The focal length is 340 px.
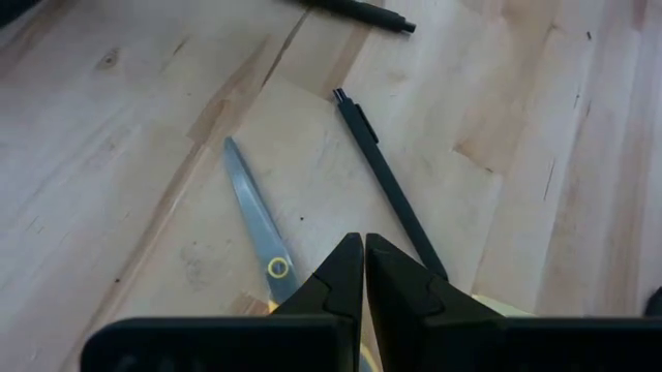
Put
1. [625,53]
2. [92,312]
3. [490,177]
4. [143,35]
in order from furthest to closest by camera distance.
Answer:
[625,53], [490,177], [143,35], [92,312]

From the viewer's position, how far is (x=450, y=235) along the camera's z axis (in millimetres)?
220

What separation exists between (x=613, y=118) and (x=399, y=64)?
195mm

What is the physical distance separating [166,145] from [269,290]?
10.2cm

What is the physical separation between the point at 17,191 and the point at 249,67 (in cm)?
14.1

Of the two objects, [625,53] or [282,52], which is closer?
[282,52]

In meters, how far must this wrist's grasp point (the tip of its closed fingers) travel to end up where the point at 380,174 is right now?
0.11

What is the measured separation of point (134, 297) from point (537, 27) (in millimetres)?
358

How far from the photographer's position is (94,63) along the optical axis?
192mm

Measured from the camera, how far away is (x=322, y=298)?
64 millimetres

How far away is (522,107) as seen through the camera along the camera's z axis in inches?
10.23

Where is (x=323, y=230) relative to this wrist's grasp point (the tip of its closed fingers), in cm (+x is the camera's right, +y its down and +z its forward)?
(-1.6, 0.7, 9.1)

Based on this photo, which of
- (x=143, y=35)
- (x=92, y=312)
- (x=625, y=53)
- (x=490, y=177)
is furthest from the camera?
(x=625, y=53)

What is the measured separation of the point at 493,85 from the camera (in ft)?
0.85

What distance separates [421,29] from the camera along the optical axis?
25.6 cm

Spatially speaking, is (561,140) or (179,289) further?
(561,140)

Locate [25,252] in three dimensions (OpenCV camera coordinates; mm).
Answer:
(-152, 32, 163)

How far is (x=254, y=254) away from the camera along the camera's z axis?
0.19 meters

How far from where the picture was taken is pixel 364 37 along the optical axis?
242 millimetres

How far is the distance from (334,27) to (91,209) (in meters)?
0.19

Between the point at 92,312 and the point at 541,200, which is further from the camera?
the point at 541,200

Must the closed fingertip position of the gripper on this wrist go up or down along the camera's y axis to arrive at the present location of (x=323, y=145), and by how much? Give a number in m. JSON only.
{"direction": "up", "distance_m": 0.046}

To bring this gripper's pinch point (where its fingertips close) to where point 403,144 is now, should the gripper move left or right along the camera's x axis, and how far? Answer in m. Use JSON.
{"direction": "right", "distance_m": 0.038}

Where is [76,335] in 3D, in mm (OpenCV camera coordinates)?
(-125, 72, 160)

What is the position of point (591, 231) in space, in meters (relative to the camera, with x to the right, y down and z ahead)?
(0.191, 0.033, 0.246)

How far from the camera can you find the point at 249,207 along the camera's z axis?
192 millimetres

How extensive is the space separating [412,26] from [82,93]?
0.22 metres
